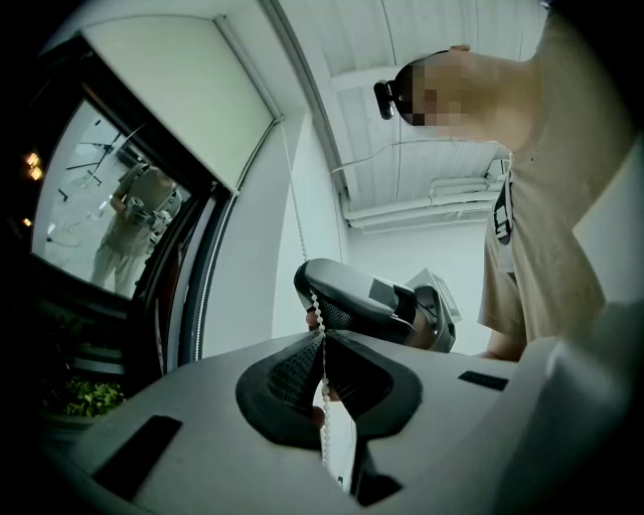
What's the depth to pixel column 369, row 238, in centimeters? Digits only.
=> 201.4
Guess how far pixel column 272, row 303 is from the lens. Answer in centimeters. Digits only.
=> 29.1
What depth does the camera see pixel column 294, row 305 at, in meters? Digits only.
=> 0.361
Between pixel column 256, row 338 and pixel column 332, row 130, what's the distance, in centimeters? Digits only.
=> 137.4
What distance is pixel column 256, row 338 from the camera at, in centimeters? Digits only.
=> 27.1
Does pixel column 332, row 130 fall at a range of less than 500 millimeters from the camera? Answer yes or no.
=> No.
